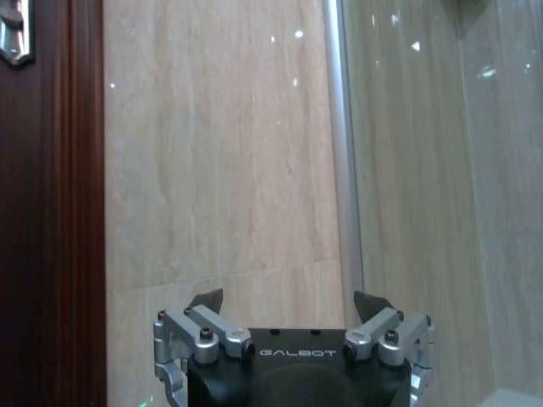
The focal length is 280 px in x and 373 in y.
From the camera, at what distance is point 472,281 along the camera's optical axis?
1.055 m

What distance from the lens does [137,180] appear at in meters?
0.437

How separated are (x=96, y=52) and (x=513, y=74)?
4.469ft

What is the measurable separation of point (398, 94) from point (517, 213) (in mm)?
619

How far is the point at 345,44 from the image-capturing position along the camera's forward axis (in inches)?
27.03

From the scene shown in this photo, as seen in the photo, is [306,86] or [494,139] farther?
[494,139]

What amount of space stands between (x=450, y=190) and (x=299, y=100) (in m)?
0.736

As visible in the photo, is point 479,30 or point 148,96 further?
point 479,30

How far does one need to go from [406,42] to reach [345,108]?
456 millimetres

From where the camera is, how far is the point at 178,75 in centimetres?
48.7

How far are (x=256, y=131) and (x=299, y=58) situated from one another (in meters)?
0.192

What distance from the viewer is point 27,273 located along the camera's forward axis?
0.389 meters

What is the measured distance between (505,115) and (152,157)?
1.283 m

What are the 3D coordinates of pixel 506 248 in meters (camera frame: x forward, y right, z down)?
(1.061, 0.900, 0.120)

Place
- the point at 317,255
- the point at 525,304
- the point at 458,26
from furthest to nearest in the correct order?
1. the point at 458,26
2. the point at 525,304
3. the point at 317,255

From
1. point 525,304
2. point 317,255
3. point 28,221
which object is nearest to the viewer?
point 28,221

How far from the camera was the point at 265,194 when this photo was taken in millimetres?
563

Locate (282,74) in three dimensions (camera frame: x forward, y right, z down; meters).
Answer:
(0.616, 0.018, -0.222)

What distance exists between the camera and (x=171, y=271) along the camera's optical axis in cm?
45.2

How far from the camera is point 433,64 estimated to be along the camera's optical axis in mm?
1040

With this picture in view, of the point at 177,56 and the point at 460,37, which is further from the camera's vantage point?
the point at 460,37

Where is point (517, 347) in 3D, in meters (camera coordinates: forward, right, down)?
(1.027, 0.910, 0.392)

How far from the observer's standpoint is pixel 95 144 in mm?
393
